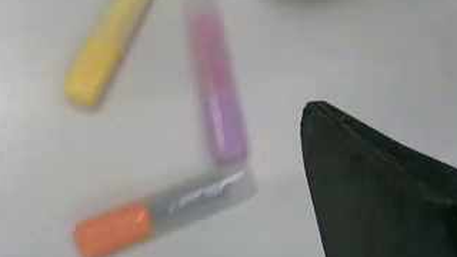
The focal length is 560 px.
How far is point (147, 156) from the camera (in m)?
0.362
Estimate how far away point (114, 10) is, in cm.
37.4
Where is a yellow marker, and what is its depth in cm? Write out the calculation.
Position in the image: (90, 76)
Endpoints: (97, 25), (128, 42)
Span in the image = √((128 - 97)² + (42 - 25)²) = 35 px
Actual span ≈ 2.4 cm
Depth = focal length · actual span / span in the image = 560 · 2.4 / 35 = 38.4 cm
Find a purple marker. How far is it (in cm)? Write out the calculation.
Position in the image: (210, 54)
Endpoints: (201, 8), (232, 162)
Span in the image = √((232 - 201)² + (162 - 8)²) = 157 px
Actual span ≈ 10.9 cm
Depth = focal length · actual span / span in the image = 560 · 10.9 / 157 = 38.9 cm
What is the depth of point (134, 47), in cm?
38.2
